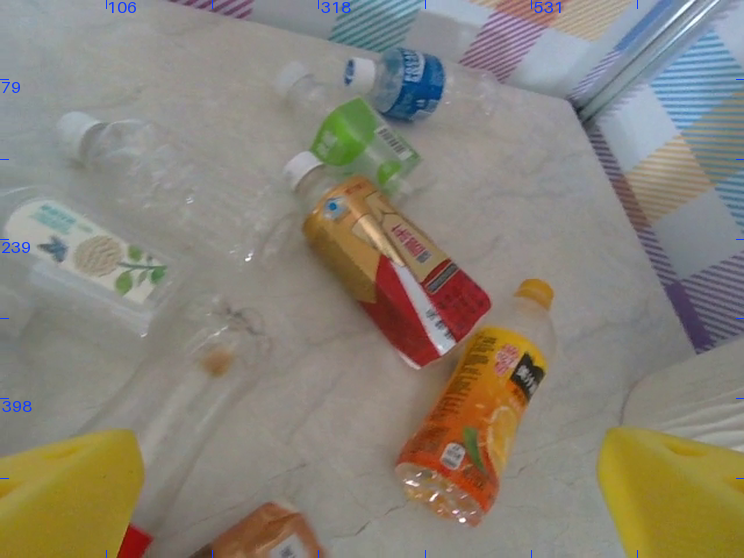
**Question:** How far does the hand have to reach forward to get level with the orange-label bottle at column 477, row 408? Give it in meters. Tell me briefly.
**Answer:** Still 0.158 meters.

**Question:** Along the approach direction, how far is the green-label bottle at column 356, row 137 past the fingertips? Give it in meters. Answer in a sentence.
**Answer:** I'd say 0.308 meters.

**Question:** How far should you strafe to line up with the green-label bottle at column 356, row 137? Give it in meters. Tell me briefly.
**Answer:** Should be 0.007 meters to the left.

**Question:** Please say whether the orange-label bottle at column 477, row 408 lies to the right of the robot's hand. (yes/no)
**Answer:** yes

